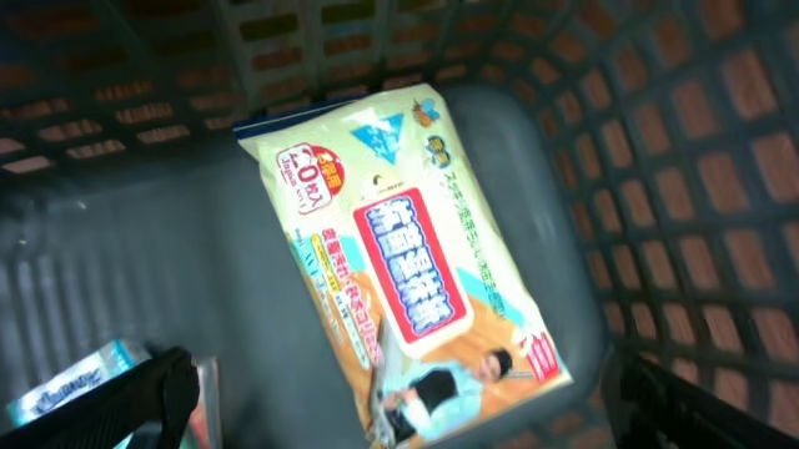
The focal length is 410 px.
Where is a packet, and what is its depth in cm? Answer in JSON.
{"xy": [440, 337], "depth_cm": 23.3}
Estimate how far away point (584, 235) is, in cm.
26.4
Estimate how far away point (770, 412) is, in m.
0.17
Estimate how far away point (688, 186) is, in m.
0.19
